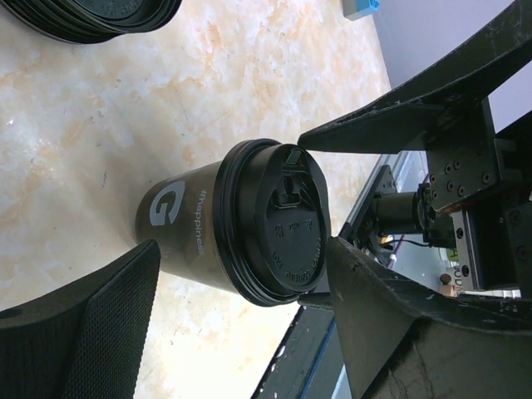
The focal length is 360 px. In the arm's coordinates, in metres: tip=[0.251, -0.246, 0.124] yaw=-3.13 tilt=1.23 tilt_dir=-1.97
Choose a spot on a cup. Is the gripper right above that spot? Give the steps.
Cup: at (233, 216)
Where the gripper would land: (109, 250)
Offset right in the image ≈ 0.009 m
Offset up in the image ≈ 0.014 m
Image right, in the arm's axes = (cos(yaw), sin(yaw)) = (cos(-3.13), sin(-3.13)) = (-1.000, -0.012)
Image up, in the arm's axes = (-sin(yaw), cos(yaw)) = (0.012, -1.000)
Move = offset right × image right + offset up × image up = 0.009 × (-1.000, -0.012) + 0.014 × (0.012, -1.000) = (-0.009, -0.014) m
New position = tip + move = (0.251, -0.246) + (-0.009, -0.014) = (0.242, -0.260) m
Length of the move = √((-0.009)² + (-0.014)²) = 0.017 m
Lined up (within 0.02 m)? 0.017 < 0.02, so yes
